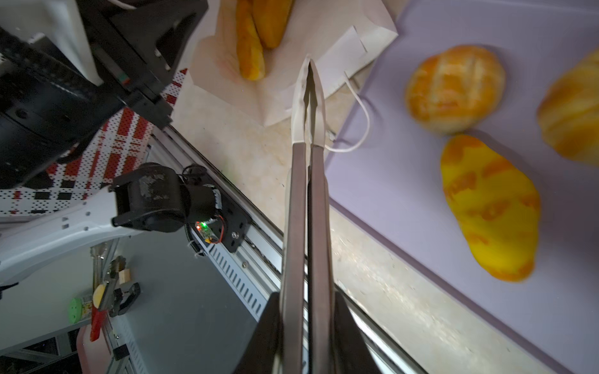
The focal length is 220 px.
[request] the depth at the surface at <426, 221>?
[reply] 23.5 cm.
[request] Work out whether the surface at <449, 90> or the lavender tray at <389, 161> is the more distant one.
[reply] The lavender tray at <389, 161>.
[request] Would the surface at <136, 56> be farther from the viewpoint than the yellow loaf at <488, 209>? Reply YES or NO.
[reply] NO.
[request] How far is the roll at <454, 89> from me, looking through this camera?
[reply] 18.9 cm.
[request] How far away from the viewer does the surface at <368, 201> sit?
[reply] 26.9 cm.
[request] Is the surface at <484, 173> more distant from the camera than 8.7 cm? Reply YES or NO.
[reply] YES.
